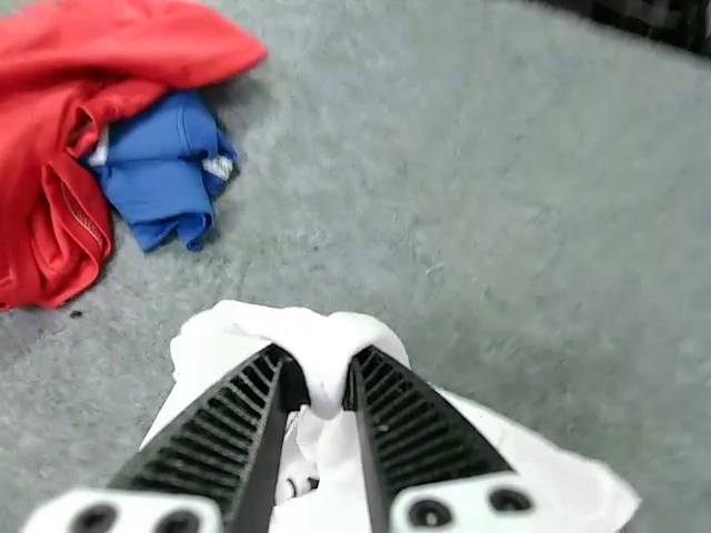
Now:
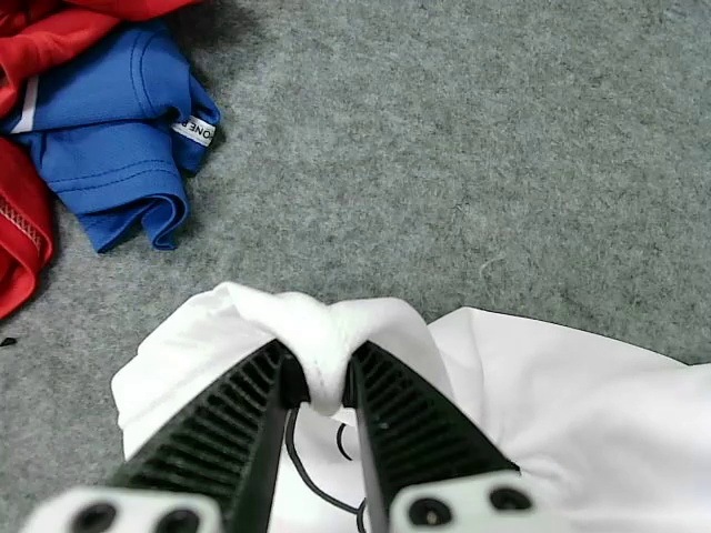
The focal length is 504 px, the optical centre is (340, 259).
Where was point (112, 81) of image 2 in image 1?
[162, 130]
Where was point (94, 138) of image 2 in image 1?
[147, 169]
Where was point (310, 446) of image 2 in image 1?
hidden
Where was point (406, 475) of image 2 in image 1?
on the gripper
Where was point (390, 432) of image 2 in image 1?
on the gripper
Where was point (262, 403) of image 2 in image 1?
on the gripper
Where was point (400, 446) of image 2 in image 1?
on the gripper
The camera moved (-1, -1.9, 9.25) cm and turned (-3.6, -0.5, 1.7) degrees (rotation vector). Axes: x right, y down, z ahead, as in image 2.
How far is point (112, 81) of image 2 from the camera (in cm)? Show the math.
Same point in image 1: (162, 130)
Lens distortion: small
With the camera's turn undone = (162, 130) rotated by (3.6, 0.5, -1.7) degrees = (160, 102)
Disparity in x = 160 - 112 = 48 px
Pixels from centre = 160 - 340 = -180 px
Depth = (focal length · move right - pixels from centre · move ahead) / disparity = (504 · (-1) - (-180) · 9.25) / 48 = (-504 - (-1665)) / 48 = 1161 / 48 = 24.2 cm
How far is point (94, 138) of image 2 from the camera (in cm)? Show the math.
Same point in image 1: (147, 169)
Lens distortion: small
With the camera's turn undone = (147, 169) rotated by (3.6, 0.5, -1.7) degrees = (146, 142)
Disparity in x = 146 - 94 = 52 px
Pixels from centre = 146 - 340 = -194 px
Depth = (focal length · move right - pixels from centre · move ahead) / disparity = (504 · (-1) - (-194) · 9.25) / 52 = (-504 - (-1794.5)) / 52 = 1290.5 / 52 = 24.8 cm
